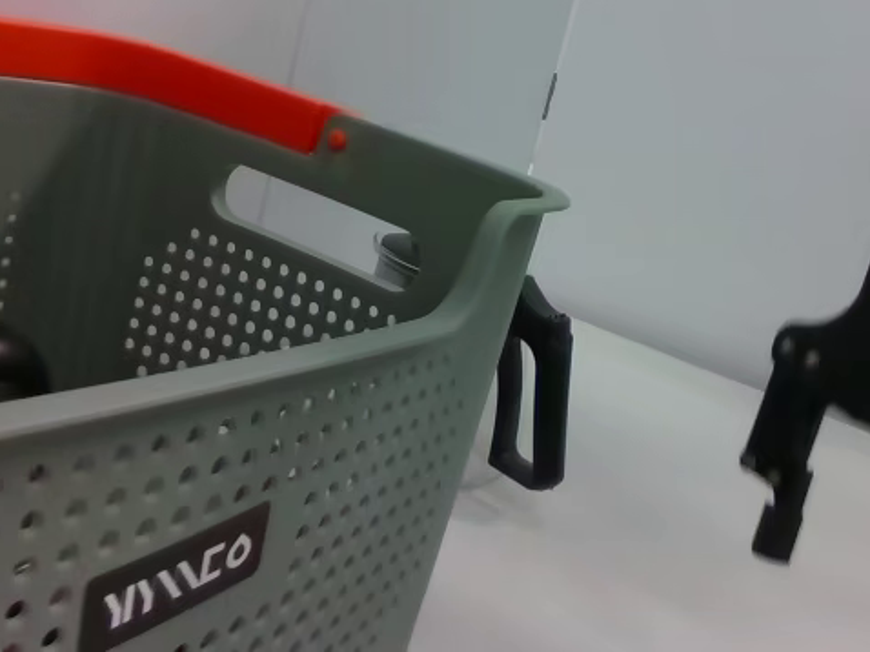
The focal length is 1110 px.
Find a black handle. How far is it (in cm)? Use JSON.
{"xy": [541, 328], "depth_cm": 55.7}
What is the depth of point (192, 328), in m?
0.496
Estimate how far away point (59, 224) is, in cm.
49.8
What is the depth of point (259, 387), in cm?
26.2
